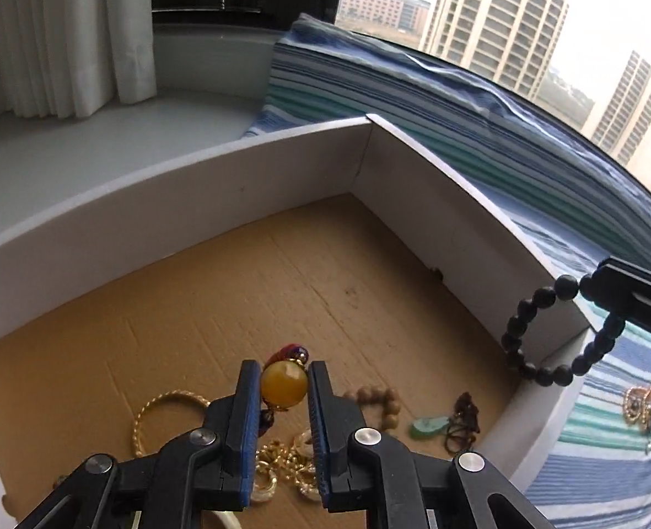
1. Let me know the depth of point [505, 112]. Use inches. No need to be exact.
17
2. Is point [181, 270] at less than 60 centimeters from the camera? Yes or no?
yes
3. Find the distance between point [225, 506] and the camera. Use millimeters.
60
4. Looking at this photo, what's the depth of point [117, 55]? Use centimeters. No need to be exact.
39
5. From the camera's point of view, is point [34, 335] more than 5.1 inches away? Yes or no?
yes
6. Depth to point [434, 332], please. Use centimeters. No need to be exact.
29
